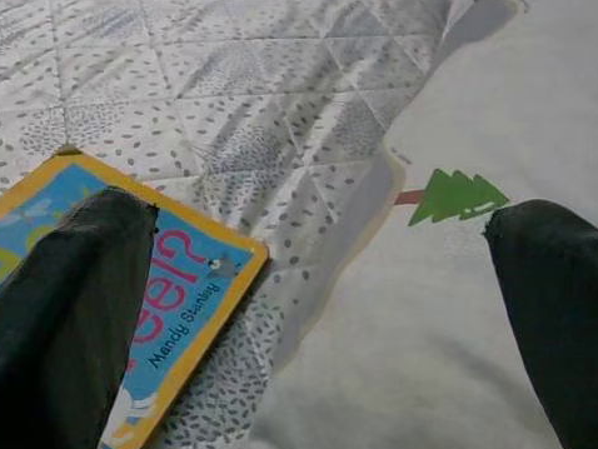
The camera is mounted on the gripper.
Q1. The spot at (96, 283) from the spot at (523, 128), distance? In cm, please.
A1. 24 centimeters

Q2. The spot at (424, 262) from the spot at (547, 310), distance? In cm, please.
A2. 14 centimeters

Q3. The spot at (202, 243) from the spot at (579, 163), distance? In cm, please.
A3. 23 centimeters

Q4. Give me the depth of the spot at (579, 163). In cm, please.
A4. 23 centimeters

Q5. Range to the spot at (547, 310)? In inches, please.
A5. 3 inches

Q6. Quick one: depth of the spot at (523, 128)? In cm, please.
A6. 26 centimeters

